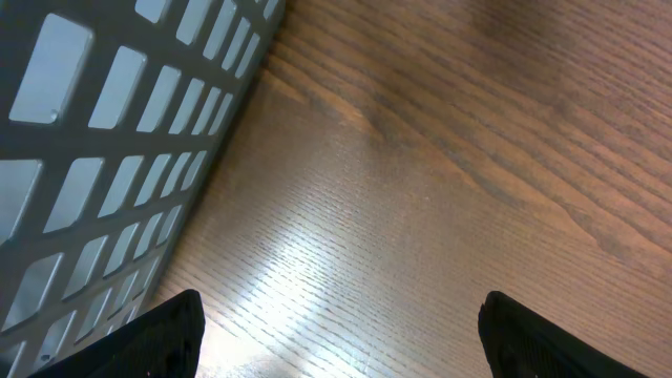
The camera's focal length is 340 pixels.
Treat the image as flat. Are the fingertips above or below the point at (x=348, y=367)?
Above
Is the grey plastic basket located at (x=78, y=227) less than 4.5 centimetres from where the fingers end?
Nope
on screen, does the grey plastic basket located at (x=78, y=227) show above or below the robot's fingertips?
Above
